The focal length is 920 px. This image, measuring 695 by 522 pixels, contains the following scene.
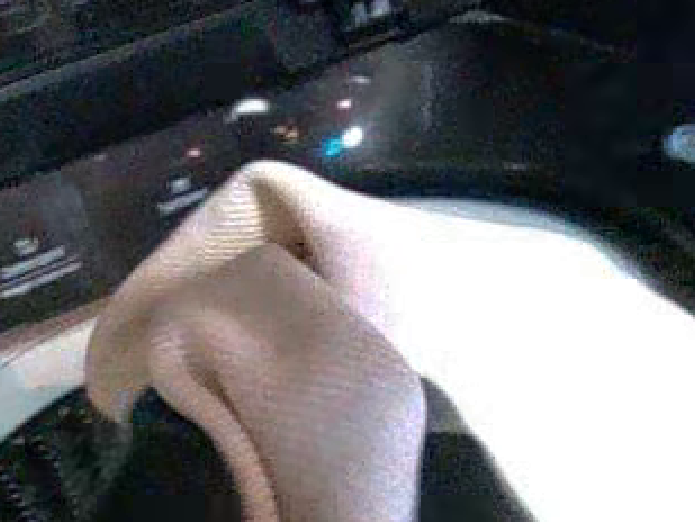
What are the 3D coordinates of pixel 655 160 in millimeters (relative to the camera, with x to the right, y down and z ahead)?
(152, -49, 490)

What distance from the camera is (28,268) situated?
1.595ft

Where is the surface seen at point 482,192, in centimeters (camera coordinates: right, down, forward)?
(7.8, -4.0, 56.6)

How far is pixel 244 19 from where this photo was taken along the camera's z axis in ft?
1.743

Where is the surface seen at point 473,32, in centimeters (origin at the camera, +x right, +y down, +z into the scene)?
(7.6, -14.1, 59.3)

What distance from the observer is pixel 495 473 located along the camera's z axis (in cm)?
7.4

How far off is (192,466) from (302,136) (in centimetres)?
49.5

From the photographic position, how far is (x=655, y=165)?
490 mm

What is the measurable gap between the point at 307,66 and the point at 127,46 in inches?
4.47

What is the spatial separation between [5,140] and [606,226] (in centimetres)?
32.4

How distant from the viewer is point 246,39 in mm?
533

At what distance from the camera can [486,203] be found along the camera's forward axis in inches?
21.92

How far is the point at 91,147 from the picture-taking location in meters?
0.500

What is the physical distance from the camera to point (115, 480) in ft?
0.229

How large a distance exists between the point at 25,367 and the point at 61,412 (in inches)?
1.18

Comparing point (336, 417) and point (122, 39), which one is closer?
point (336, 417)

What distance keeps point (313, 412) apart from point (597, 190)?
47.3 centimetres

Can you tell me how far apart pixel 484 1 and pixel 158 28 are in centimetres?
21.3

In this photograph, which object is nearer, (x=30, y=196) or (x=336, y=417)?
(x=336, y=417)

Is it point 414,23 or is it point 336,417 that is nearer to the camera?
point 336,417

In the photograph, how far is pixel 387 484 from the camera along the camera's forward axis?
0.224 ft
